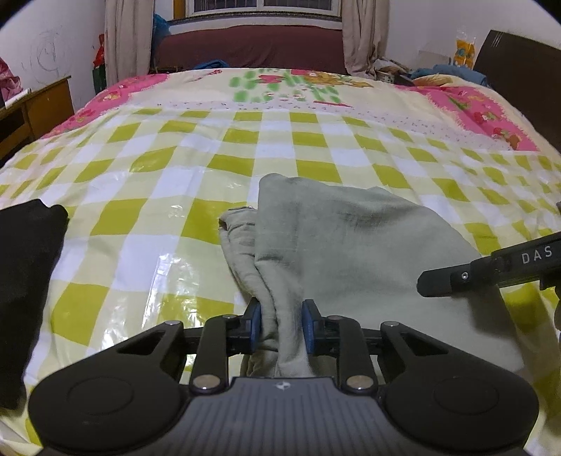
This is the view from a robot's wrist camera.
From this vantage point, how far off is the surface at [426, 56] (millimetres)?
Maybe 1578 mm.
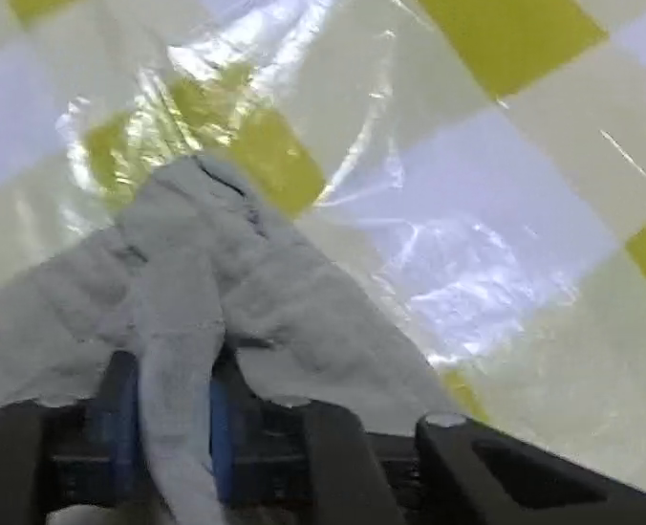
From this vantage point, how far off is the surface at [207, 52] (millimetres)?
Maybe 200 mm.
